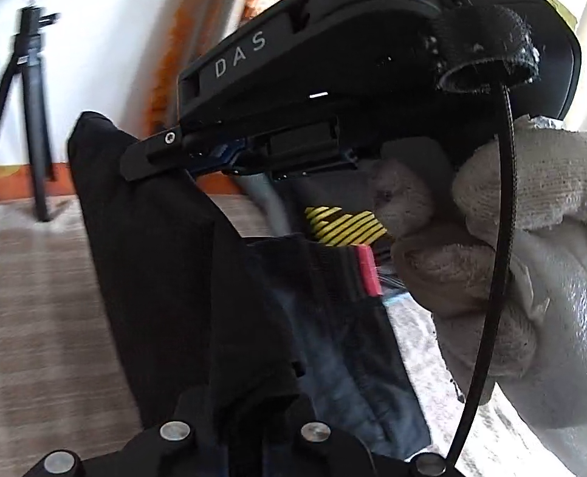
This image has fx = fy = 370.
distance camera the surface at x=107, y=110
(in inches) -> 15.7 inches
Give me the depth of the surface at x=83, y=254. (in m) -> 0.305 meters
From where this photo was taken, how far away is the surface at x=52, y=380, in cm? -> 20.6 centimeters
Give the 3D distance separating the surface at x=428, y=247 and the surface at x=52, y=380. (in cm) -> 24.6 centimeters
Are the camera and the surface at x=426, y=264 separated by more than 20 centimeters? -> no
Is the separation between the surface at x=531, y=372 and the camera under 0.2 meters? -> yes
